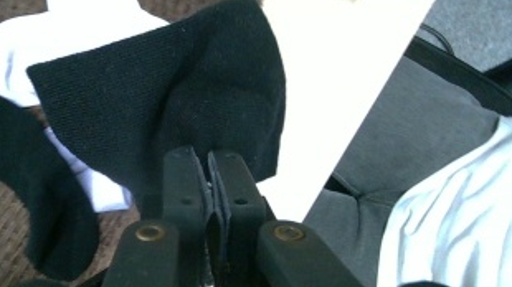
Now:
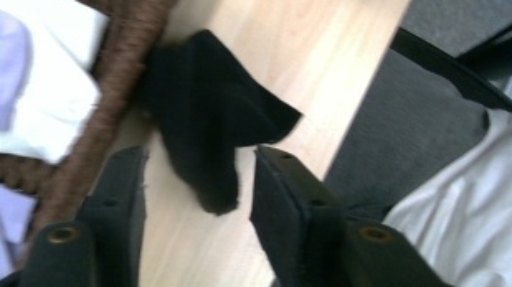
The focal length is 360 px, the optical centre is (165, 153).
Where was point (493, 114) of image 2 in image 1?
[504, 120]
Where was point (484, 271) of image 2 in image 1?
[468, 239]
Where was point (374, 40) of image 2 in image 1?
[386, 57]
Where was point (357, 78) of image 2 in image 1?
[371, 84]
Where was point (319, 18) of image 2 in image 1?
[344, 40]
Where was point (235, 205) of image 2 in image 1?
[272, 170]
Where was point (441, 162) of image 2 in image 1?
[449, 157]
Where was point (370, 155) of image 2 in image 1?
[388, 148]
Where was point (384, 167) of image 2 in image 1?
[399, 158]
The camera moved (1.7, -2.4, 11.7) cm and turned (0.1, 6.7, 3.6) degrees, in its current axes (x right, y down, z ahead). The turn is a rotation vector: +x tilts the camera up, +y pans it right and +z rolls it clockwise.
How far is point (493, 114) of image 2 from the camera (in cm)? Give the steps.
Same point in image 1: (504, 120)
Lens distortion: small
Corrected for the turn = (504, 120) rotated by (-0.1, -6.7, -3.6) degrees = (430, 106)
Shift in x = 430 − 493 = -63 px
Pixels from centre = 430 − 165 = 265 px
Depth = (focal length × move right − pixels from centre × move ahead) / shift = (360 × 1.7 − 265 × 11.7) / (-63) = (612 − 3100.5) / (-63) = -2488.5 / (-63) = 39.5 cm
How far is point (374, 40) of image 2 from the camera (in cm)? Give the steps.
Same point in image 1: (386, 57)
Lens distortion: small
Corrected for the turn = (386, 57) rotated by (-0.1, -6.7, -3.6) degrees = (326, 52)
Shift in x = 326 − 374 = -48 px
Pixels from centre = 326 − 165 = 161 px
Depth = (focal length × move right − pixels from centre × move ahead) / shift = (360 × 1.7 − 161 × 11.7) / (-48) = (612 − 1883.7) / (-48) = -1271.7 / (-48) = 26.5 cm
